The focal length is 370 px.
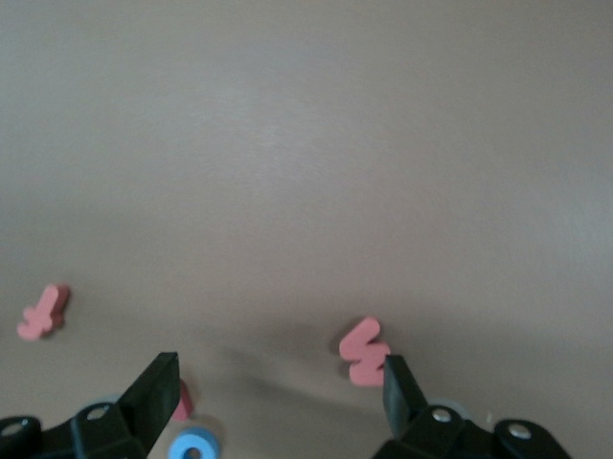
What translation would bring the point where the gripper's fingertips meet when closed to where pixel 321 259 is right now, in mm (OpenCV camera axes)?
(17, -44, 35)

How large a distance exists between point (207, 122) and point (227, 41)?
4.6 centimetres

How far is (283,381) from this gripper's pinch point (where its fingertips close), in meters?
0.04

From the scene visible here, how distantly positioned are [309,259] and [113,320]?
0.12 meters

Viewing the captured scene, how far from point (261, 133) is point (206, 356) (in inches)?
4.94

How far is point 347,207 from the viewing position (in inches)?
7.80

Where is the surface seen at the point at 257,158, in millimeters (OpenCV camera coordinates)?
(-28, -39, 201)

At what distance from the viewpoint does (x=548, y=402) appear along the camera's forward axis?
0.627 ft

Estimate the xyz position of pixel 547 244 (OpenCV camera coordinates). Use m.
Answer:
(0.124, 0.007, 0.191)

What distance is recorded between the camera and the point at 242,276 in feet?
0.66

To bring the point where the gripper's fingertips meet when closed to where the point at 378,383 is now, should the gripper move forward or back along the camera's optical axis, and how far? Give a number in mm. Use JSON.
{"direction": "forward", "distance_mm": 26}

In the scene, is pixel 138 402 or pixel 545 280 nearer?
pixel 138 402

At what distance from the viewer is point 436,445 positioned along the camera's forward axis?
0.09 m

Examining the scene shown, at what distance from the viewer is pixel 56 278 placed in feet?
0.68

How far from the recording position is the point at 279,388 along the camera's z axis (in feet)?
0.66

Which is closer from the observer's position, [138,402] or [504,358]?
[138,402]

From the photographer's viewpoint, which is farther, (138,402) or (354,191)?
(354,191)

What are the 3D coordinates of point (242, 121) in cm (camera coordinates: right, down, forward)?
(-3.6, -5.9, 20.1)

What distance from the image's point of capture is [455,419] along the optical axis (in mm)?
104

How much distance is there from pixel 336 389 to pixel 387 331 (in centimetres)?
4.2

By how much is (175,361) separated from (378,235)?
11.4 cm

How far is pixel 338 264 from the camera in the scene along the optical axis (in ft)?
0.65

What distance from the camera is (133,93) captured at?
20.5 cm

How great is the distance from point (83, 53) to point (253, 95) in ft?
0.33

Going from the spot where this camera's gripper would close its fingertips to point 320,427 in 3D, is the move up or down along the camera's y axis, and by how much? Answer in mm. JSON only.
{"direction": "down", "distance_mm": 47}
